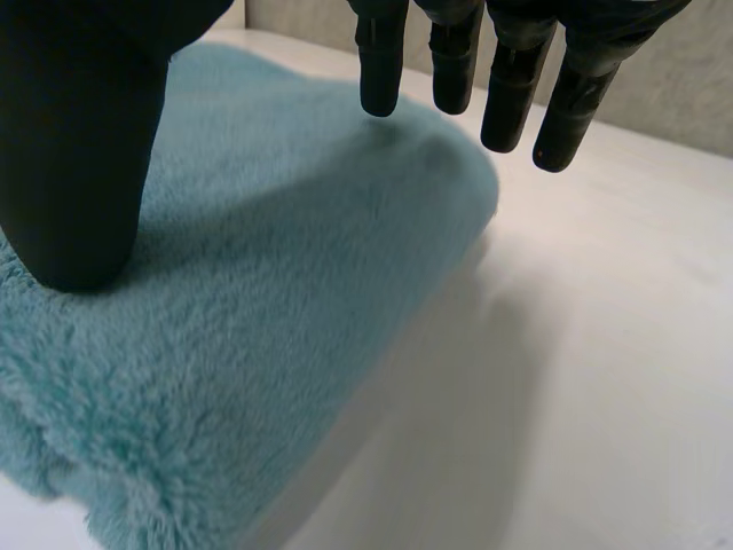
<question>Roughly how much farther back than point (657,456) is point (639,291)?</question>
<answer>About 0.092 metres.</answer>
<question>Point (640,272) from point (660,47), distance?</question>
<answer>About 0.340 metres.</answer>
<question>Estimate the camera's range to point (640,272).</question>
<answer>About 0.311 metres.</answer>
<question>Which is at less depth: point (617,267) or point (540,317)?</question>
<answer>Point (540,317).</answer>
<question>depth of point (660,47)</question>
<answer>About 0.497 metres.</answer>
